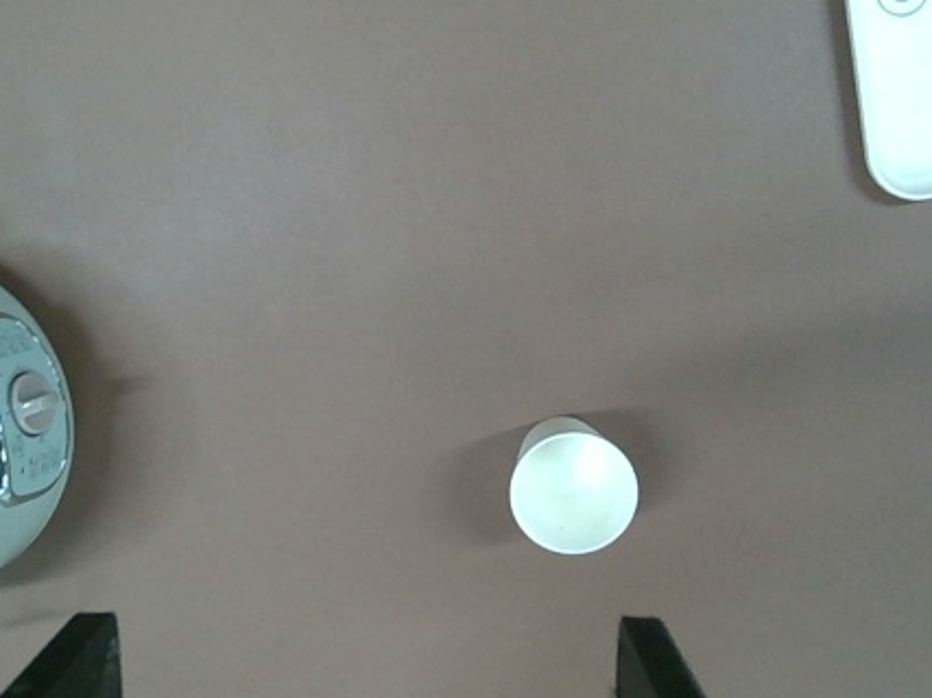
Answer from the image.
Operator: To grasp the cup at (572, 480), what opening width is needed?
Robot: about 7.6 centimeters
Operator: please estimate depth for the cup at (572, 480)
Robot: about 51.4 centimeters
